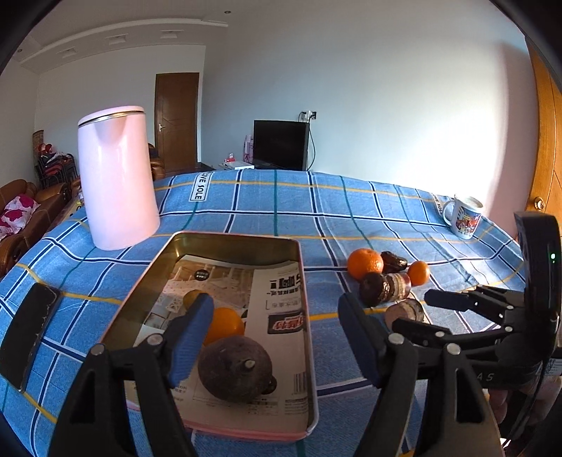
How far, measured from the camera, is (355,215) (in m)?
0.417

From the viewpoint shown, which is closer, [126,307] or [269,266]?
[126,307]

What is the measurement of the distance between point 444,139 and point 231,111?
8.848 ft

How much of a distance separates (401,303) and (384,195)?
34.9cm

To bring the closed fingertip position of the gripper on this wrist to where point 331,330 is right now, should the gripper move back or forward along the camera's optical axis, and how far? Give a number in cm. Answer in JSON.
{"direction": "forward", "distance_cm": 5.6}

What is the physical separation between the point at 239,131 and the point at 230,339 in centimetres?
292.9

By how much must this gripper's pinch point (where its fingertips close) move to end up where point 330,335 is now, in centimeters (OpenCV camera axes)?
(5.2, 5.4, 5.1)

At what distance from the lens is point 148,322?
0.170 m

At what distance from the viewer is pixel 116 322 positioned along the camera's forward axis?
12.3 cm

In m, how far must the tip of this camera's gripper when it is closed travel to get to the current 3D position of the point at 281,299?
0.089

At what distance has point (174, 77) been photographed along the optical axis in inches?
112.59

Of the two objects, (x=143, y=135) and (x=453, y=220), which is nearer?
(x=143, y=135)

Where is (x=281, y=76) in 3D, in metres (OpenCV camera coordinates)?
(0.066, -1.628, 1.671)

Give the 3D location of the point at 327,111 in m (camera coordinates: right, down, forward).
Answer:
(0.412, -1.015, 1.437)

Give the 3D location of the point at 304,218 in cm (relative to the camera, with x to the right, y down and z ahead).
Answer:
(5.4, -4.1, 39.2)

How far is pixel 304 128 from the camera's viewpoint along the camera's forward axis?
1.470 m

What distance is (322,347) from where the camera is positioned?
0.171 meters

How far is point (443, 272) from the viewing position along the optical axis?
10.46 inches

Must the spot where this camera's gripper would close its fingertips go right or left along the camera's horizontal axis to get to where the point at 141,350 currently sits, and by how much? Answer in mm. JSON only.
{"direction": "left", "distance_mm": 50}

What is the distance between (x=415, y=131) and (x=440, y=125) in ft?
0.598

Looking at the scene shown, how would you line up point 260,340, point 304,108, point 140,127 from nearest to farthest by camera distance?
point 260,340
point 140,127
point 304,108

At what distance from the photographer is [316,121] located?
1.558 metres

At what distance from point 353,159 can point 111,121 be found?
1.511 m

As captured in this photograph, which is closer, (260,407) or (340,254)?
(260,407)

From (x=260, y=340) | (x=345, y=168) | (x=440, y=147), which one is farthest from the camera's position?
(x=345, y=168)

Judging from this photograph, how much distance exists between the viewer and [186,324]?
83 mm

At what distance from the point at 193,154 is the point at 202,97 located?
1.213 metres
